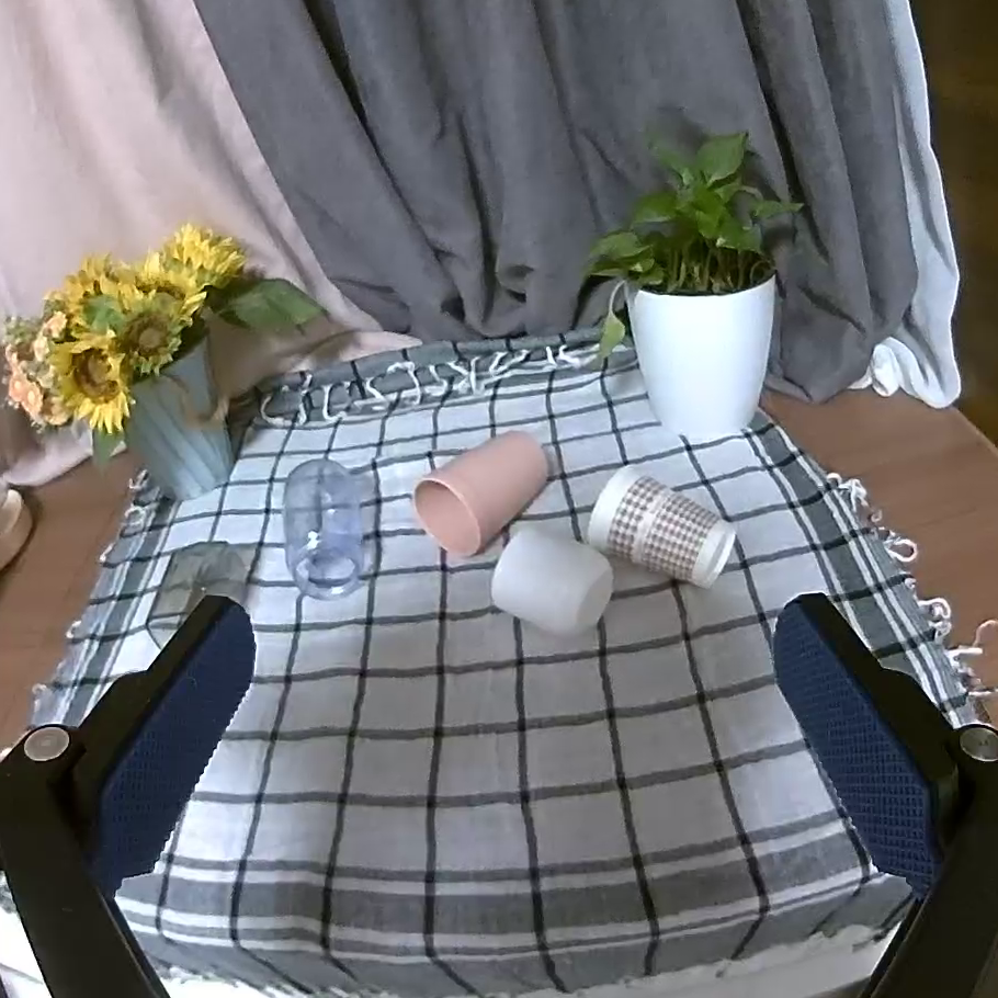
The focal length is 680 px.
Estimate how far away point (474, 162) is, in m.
0.677
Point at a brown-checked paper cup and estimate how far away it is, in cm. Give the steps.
Location: (639, 521)
Edge pixels: (598, 497), (722, 565)
Size in the image = sqrt((722 - 598)^2 + (565 - 497)^2) = 141 px
Physical size ≈ 10.1 cm
Depth = focal length * physical size / size in the image = 680 * 10.1 / 141 = 48.7 cm
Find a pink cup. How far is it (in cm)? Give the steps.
Location: (492, 482)
Edge pixels: (429, 535), (532, 437)
Size in the image = sqrt((532 - 429)^2 + (535 - 437)^2) = 142 px
Physical size ≈ 12.0 cm
Depth = focal length * physical size / size in the image = 680 * 12.0 / 142 = 57.5 cm
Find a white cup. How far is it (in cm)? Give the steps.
Location: (547, 580)
Edge pixels: (499, 557), (606, 606)
Size in the image = sqrt((606 - 499)^2 + (606 - 557)^2) = 118 px
Physical size ≈ 8.0 cm
Depth = focal length * physical size / size in the image = 680 * 8.0 / 118 = 46.1 cm
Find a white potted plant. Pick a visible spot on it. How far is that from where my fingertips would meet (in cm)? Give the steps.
Where the fingertips would meet: at (517, 597), depth ≈ 12.9 cm
White potted plant: at (694, 269), depth ≈ 56.8 cm
Forward = object depth - fingertip depth = 56.8 - 12.9 = 43.9 cm
Right of the fingertips ≈ 15.9 cm
Down from the fingertips ≈ -16.1 cm
Straight-line distance = sqrt(forward^2 + right^2 + down^2) = sqrt(43.9^2 + 15.9^2 + (-16.1)^2) = 49.4 cm
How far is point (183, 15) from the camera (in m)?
0.587
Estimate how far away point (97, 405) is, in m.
0.534
